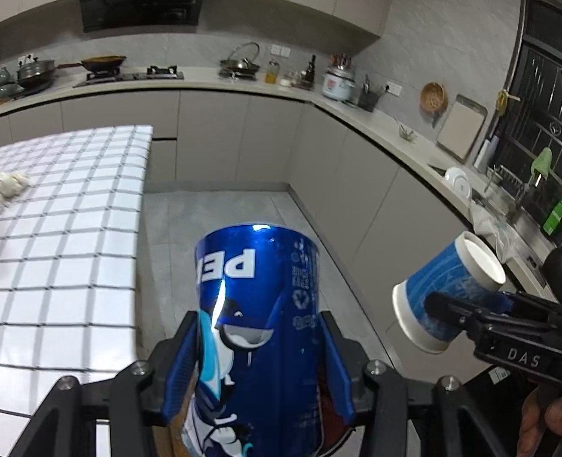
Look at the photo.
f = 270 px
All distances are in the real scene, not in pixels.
(1) What's the straight distance from the spot at pixel [129, 442] over to the spot at pixel [289, 47]?
Solution: About 2.37 m.
(2) What's the depth of the spot at pixel [406, 173] in this frame?
Solution: Estimated at 1.03 m.
(3) The spot at pixel [158, 204] closer than 0.8 m to the lens? Write 1 for yes and 0 for no.
Solution: 0
(4) depth from camera for the spot at pixel [355, 367]
Solution: Depth: 0.08 m.
(5) Does the spot at pixel [265, 130] fall at a range of less than 3 m from the camera? Write 1 for yes and 0 for no.
Solution: 1
